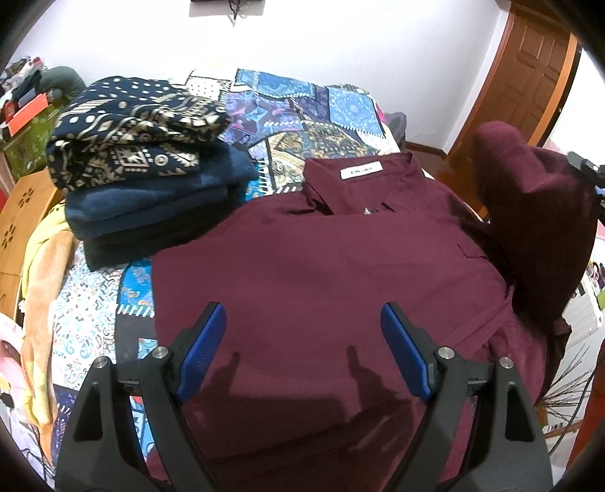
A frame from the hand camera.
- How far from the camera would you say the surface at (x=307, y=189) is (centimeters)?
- About 29.1 cm from the camera.
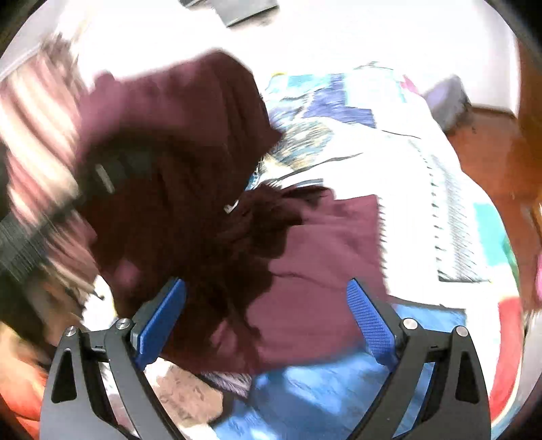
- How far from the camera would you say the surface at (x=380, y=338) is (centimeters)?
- About 6.8 cm from the camera.
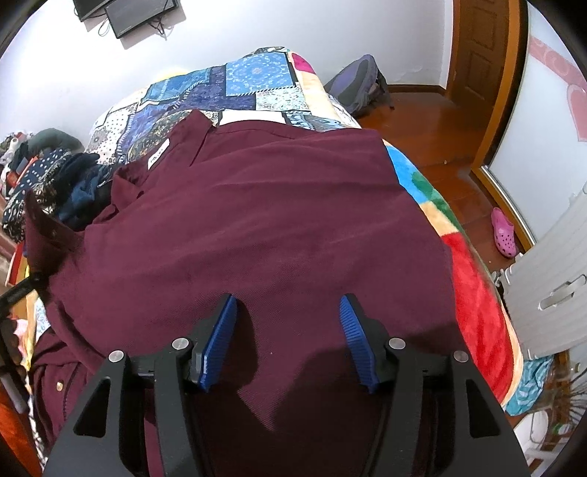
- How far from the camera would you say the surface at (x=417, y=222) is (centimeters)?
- About 14.4 cm from the camera.
